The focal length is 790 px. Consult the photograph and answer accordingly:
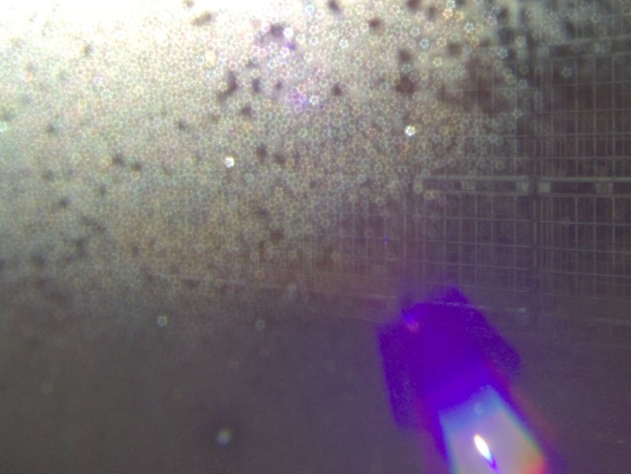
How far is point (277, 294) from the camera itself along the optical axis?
886 centimetres

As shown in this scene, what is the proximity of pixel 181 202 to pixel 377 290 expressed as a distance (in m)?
2.95

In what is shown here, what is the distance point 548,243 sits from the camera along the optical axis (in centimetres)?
712

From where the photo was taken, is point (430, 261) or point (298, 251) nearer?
point (430, 261)

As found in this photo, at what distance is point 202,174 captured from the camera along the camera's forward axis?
35.7 ft

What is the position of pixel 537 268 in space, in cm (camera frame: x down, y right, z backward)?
(26, 197, -697)

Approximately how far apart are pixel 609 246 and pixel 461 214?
5.12ft

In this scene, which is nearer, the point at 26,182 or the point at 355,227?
the point at 355,227

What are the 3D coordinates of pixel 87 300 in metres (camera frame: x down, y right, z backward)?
(0.66, -2.51, -8.89)

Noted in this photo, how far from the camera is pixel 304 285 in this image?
852cm

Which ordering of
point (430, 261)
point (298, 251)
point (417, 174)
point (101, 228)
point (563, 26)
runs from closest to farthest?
point (563, 26)
point (430, 261)
point (417, 174)
point (298, 251)
point (101, 228)

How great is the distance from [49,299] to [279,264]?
279cm

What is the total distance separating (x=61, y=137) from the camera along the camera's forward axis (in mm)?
17228

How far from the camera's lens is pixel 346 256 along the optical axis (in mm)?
7964

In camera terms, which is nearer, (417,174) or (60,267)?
(417,174)

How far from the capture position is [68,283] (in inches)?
392

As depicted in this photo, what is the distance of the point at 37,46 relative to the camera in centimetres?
2204

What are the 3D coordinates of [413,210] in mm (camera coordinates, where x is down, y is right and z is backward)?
(-302, 1122, -8996)

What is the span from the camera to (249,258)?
31.2ft

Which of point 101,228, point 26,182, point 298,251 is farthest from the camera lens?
point 26,182

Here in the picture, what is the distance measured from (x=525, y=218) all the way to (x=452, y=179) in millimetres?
1488

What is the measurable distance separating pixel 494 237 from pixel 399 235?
160cm

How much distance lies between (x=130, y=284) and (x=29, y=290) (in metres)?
1.17
